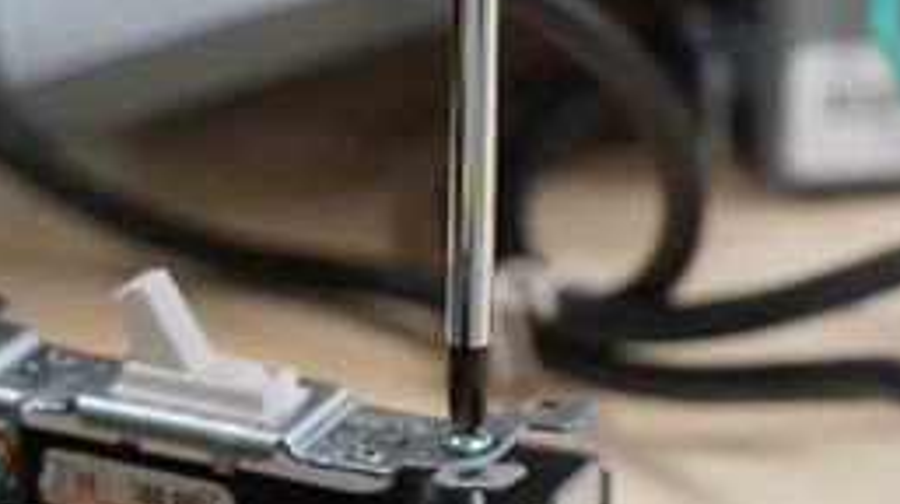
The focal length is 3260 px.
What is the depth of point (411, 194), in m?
0.699
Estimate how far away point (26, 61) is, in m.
0.667
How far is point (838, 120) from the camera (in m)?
0.686
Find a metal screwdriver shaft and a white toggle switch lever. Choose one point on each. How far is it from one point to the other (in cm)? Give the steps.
Metal screwdriver shaft: pixel (474, 82), depth ≈ 45.2 cm
White toggle switch lever: pixel (190, 362), depth ≈ 47.5 cm
Offset in the image plane ≈ 5.9 cm
Depth offset = 47.5 − 45.2 = 2.3 cm
Total distance = √(offset in the image plane² + depth offset²) = √(5.9² + 2.3²) = 6.3 cm
